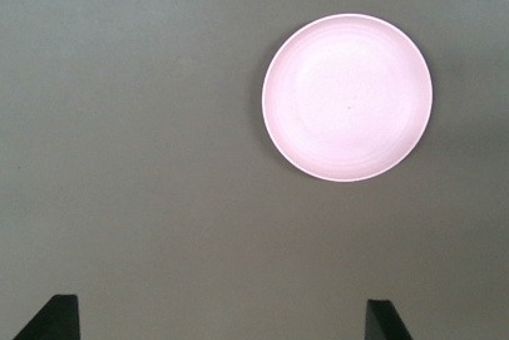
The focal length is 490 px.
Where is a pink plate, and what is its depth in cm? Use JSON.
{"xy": [347, 94], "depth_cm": 59.0}
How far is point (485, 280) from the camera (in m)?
0.638
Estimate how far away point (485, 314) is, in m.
0.648
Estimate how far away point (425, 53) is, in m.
0.578
